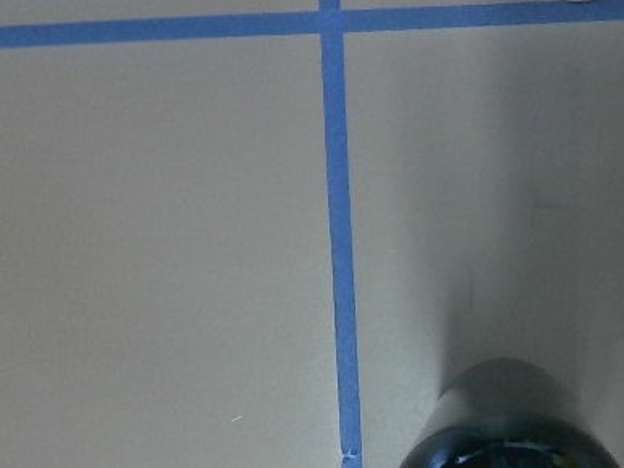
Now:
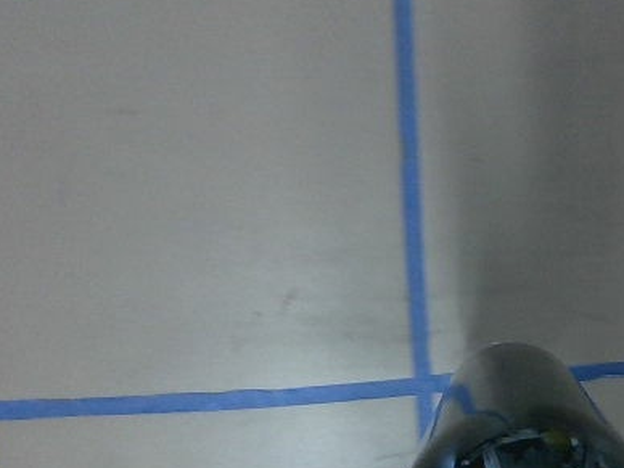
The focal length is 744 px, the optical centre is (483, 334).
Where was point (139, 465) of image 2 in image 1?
out of view
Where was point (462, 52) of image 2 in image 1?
out of view
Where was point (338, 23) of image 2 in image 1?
out of view
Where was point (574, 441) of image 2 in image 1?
moved
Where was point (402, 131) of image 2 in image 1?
out of view
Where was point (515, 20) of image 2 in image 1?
out of view
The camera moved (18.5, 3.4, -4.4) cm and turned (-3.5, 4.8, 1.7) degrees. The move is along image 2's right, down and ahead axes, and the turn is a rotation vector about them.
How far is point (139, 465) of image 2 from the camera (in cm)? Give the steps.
Same point in image 1: out of view, so can't triangulate
Depth by eye ≈ 40.9 cm
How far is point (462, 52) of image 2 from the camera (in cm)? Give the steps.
Same point in image 1: out of view, so can't triangulate
Depth by eye ≈ 38.8 cm
